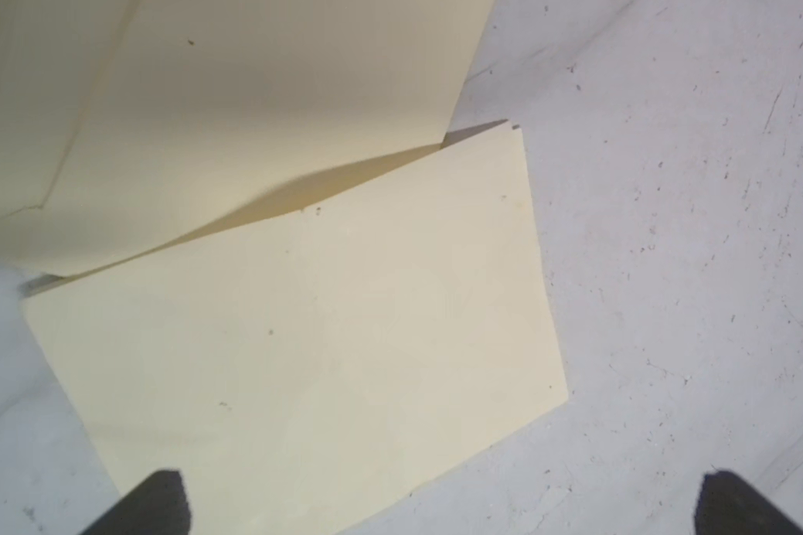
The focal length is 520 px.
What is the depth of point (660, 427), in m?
0.24
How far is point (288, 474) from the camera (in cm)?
16.8
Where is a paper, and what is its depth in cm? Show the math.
Position in the image: (309, 356)
Opposite edges: (100, 456), (540, 266)
Size in the image = sqrt((540 - 100)^2 + (456 - 266)^2) = 479 px
True size: about 14.5 cm
Depth = focal length * true size / size in the image = 520 * 14.5 / 479 = 15.7 cm
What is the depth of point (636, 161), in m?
0.20
